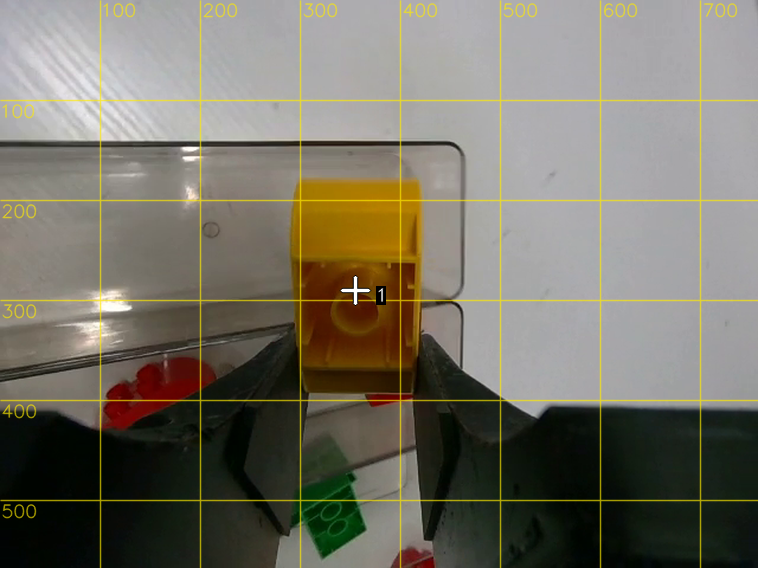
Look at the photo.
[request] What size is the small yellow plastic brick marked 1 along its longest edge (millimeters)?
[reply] 59 mm
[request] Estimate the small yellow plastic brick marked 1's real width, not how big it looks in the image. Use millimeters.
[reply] 32 mm
